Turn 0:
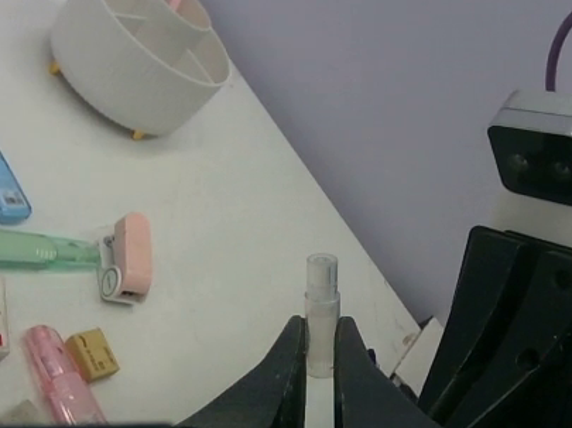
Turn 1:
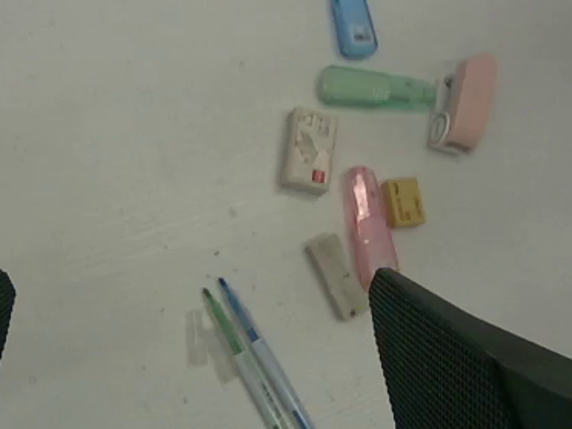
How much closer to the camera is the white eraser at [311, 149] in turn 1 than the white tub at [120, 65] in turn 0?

6.5 cm

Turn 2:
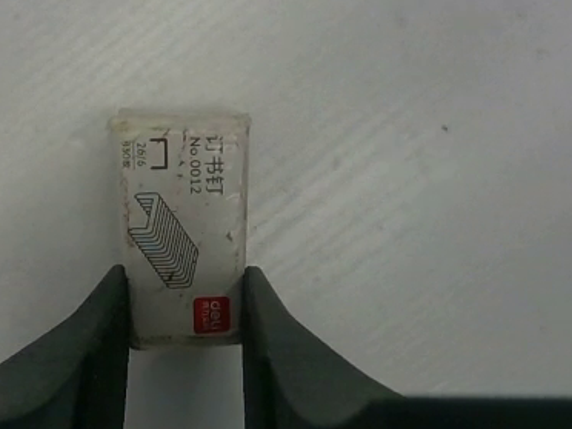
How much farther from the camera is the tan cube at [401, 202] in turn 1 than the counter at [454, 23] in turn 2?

24.3 cm

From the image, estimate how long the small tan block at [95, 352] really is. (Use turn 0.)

3.5 cm

